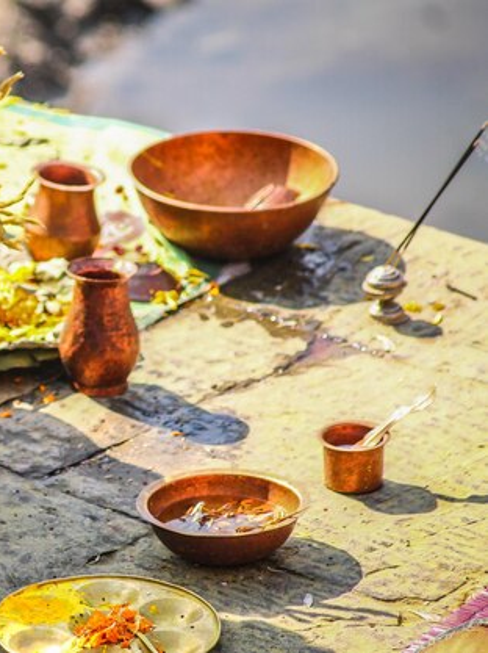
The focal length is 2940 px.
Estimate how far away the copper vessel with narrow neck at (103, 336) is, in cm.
840.6
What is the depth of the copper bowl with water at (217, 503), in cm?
671.5
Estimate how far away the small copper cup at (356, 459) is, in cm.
719.1
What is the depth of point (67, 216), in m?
10.08
